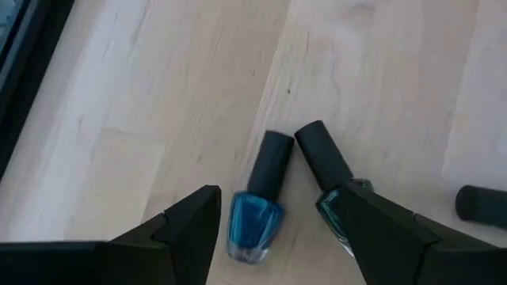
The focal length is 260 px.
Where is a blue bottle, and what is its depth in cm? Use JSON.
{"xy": [256, 218], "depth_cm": 11.6}
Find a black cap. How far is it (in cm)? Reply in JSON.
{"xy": [272, 161], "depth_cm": 11.9}
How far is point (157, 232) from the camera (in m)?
0.06
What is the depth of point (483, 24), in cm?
12.2
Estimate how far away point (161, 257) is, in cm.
5.4
